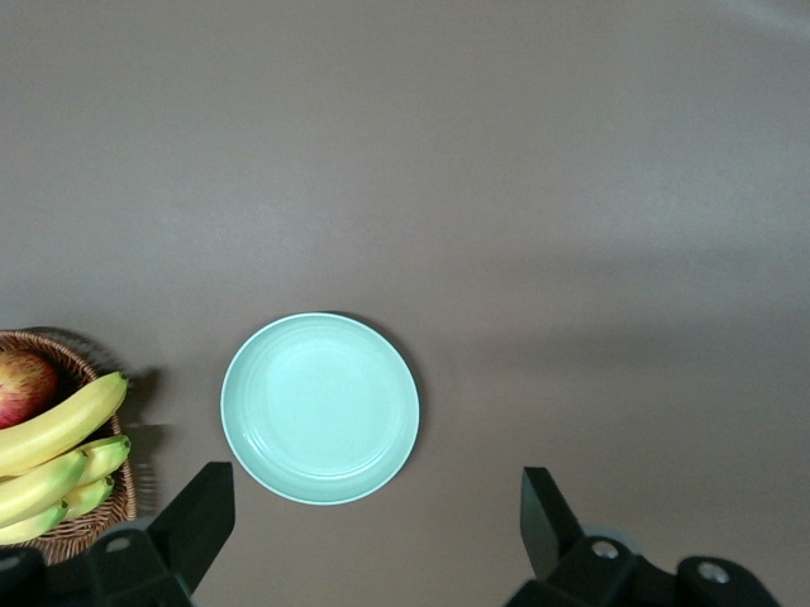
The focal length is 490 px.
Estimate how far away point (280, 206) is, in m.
0.486
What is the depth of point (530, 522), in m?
0.139
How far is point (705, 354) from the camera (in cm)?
49.0
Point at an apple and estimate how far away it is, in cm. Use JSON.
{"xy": [22, 387], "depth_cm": 44.9}
